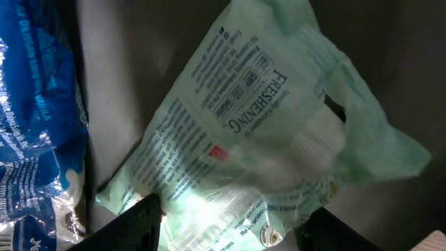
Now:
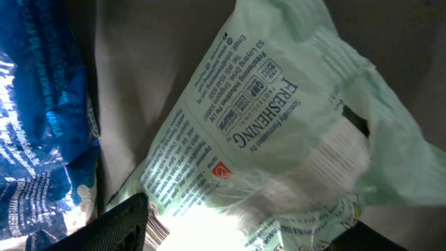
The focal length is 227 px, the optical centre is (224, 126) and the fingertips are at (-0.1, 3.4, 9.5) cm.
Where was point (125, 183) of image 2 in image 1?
[117, 172]
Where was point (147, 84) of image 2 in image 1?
[135, 73]
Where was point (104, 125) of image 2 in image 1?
[92, 113]
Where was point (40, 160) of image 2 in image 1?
[29, 143]
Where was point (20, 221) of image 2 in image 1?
[8, 206]
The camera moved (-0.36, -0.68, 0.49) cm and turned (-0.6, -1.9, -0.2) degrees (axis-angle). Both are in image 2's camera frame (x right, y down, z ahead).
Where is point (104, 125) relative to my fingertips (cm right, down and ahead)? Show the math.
In image 1: (92, 113)
Lens distortion: small
With the camera's turn undone = (92, 113) rotated by (0.6, 1.9, 0.2) degrees = (102, 110)
Disparity in y = 110 − 125 = -15 px
Pixels from centre = 110 − 126 = -16 px
Depth = (focal length × move down − pixels from centre × move ahead) ÷ disparity = (227 × (-0.68) − (-16) × 0.49) ÷ (-15) = (-154.36 − (-7.84)) ÷ (-15) = -146.52 ÷ (-15) = 9.8 cm
Right of the camera = (x − centre x) × depth ÷ focal length = (104 − 224) × 9.8 ÷ 227 = -5.2 cm
Down from the camera = (y − centre y) × depth ÷ focal length = (125 − 126) × 9.8 ÷ 227 = 0.0 cm
From the fingertips = (right, down, depth) − fingertips = (-5.2, 0.0, 9.8) − (-0.1, 3.4, 9.5) = (-5.1, -3.4, 0.3) cm
Between the fingers? no
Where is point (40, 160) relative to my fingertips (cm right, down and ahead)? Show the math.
In image 1: (29, 143)
Lens distortion: small
With the camera's turn undone = (29, 143) rotated by (0.6, 1.9, 0.2) degrees = (42, 140)
Disparity in y = 140 − 160 = -20 px
Pixels from centre = 140 − 126 = 14 px
Depth = (focal length × move down − pixels from centre × move ahead) ÷ disparity = (227 × (-0.68) − 14 × 0.49) ÷ (-20) = (-154.36 − 6.86) ÷ (-20) = -161.22 ÷ (-20) = 8.1 cm
Right of the camera = (x − centre x) × depth ÷ focal length = (40 − 224) × 8.1 ÷ 227 = -6.6 cm
Down from the camera = (y − centre y) × depth ÷ focal length = (160 − 126) × 8.1 ÷ 227 = 1.2 cm
From the fingertips = (right, down, depth) − fingertips = (-6.6, 1.2, 8.1) − (-0.1, 3.4, 9.5) = (-6.5, -2.2, -1.4) cm
Between the fingers? no
